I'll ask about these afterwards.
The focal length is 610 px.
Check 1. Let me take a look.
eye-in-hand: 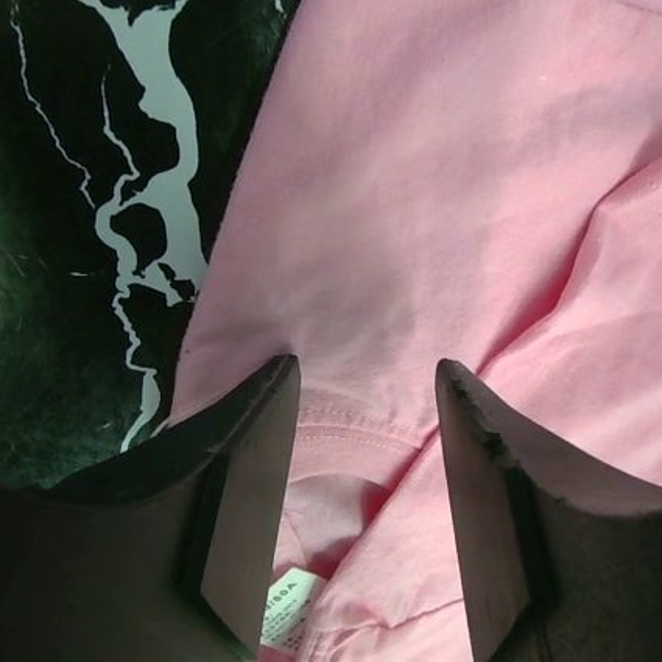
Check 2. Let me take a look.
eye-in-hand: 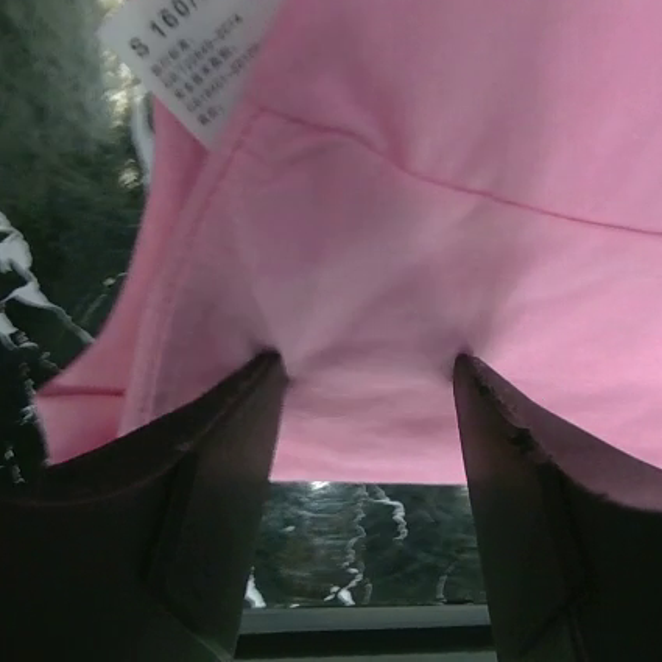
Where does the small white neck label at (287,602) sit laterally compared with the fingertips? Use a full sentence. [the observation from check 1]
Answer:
The left/right displacement of the small white neck label at (287,602) relative to the tool tip is 0.023m to the left.
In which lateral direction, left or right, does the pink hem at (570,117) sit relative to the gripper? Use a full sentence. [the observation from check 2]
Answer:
With respect to the fingers, the pink hem at (570,117) is located on the right.
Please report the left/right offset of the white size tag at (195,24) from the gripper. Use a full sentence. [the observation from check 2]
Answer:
For the fingers to line up with the white size tag at (195,24), the hand should shift 0.028m to the left.
